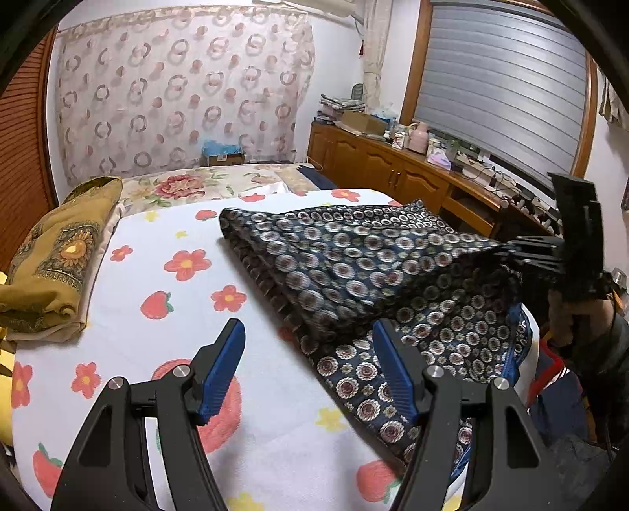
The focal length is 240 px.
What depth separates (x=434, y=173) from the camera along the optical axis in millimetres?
1217

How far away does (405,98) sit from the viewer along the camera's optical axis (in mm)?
1557

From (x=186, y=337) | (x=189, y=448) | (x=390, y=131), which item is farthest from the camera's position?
(x=390, y=131)

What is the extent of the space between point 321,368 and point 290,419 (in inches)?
1.81

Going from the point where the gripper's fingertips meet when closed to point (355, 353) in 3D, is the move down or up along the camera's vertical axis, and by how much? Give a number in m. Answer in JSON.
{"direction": "down", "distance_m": 0.036}

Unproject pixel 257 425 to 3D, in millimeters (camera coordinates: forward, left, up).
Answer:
(134, 34, -109)

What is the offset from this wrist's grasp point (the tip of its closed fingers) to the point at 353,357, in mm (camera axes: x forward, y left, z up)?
(46, -35, -38)

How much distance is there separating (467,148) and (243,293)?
181.8 centimetres

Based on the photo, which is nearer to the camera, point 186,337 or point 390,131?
point 186,337

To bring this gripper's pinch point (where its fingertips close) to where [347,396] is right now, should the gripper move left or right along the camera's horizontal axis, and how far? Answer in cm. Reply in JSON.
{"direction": "right", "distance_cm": 2.8}

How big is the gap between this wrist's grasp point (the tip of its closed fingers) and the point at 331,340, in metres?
0.064

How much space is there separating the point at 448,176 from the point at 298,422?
1.418m

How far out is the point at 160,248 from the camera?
255mm

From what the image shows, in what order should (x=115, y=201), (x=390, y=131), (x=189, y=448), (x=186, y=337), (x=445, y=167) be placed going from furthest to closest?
(x=390, y=131) → (x=445, y=167) → (x=115, y=201) → (x=186, y=337) → (x=189, y=448)

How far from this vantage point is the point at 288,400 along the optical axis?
0.501 feet

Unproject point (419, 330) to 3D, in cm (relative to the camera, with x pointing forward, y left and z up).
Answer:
(19.8, -10.1, -6.1)

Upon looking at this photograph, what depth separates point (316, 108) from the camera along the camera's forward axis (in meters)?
1.971

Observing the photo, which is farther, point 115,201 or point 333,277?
point 115,201

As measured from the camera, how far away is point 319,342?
18.5 centimetres

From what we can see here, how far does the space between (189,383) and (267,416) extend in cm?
9.6

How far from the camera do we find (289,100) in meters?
1.811

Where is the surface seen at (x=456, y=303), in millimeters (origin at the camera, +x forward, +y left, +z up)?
(207, -147, -40)

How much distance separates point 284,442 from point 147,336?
5.36 inches

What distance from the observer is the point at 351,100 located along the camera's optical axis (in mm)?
1839

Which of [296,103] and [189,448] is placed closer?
[189,448]

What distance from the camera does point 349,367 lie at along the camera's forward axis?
0.169 metres

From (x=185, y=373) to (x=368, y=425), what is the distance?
12.6cm
